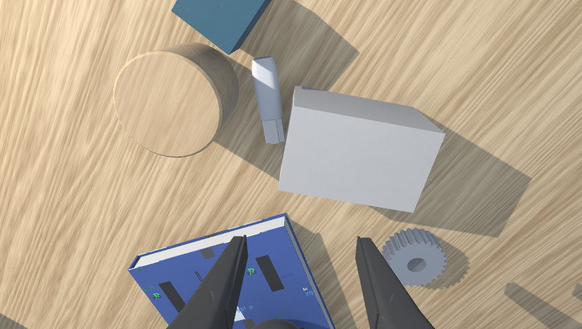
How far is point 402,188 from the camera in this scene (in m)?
0.16

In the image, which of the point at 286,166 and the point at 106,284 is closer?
the point at 286,166

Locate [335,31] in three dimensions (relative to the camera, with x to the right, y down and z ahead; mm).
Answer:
(25, -73, 177)

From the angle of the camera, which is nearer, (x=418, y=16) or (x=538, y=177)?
(x=418, y=16)

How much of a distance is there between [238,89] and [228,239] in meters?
0.11

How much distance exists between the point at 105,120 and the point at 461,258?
268mm

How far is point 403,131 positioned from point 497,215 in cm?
12.9

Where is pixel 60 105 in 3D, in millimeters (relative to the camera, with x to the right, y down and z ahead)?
(-143, -37, 198)

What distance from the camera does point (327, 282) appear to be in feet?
0.84

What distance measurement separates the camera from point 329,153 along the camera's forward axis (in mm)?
157

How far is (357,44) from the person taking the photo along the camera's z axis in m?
0.18

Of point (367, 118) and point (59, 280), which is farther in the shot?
point (59, 280)

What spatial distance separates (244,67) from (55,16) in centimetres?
10.6

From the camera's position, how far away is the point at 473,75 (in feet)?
0.61

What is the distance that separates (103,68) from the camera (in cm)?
18.8

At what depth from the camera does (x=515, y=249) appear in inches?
9.38

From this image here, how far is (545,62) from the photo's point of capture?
0.595ft
